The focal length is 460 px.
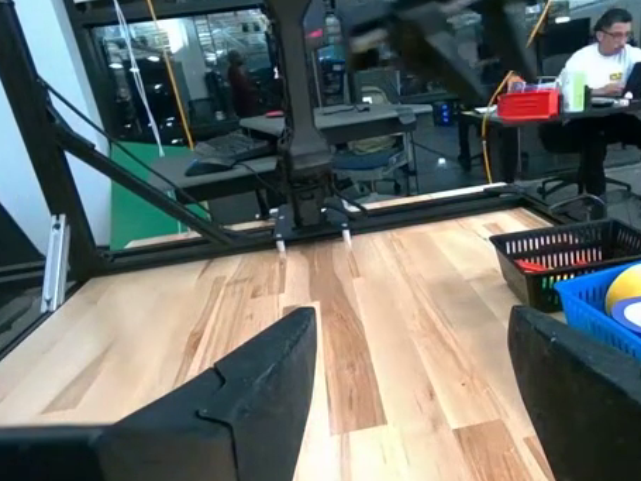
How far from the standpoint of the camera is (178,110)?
10.579 feet

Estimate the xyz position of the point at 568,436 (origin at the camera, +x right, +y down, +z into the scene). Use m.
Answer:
(0.044, 0.035, 0.075)

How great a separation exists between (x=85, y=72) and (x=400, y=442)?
3.460 metres

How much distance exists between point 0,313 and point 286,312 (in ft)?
1.417

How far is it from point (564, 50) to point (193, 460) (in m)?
3.715

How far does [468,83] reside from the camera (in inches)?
12.38

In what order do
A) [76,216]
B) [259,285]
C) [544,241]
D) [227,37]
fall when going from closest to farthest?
[544,241] → [259,285] → [76,216] → [227,37]

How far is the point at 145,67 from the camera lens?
10.289ft

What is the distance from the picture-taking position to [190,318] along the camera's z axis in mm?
569

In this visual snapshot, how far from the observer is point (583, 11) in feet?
9.659

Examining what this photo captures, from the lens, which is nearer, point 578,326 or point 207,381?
point 207,381

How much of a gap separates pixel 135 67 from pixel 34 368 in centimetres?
301.9

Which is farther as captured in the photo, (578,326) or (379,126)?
(379,126)

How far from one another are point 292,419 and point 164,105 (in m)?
3.442

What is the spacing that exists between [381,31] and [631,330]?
282 mm

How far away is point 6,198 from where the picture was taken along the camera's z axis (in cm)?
312.2

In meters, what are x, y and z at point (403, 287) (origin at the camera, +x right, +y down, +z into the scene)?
(0.103, 0.057, 0.550)

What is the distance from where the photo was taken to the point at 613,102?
2286 millimetres

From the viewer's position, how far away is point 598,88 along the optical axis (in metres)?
2.376

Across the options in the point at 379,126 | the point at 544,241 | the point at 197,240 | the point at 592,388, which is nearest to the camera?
the point at 592,388

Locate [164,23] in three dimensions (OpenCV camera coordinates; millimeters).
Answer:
(-979, -1375, 3031)

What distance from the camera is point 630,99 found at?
7.519ft

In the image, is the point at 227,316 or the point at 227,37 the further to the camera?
the point at 227,37
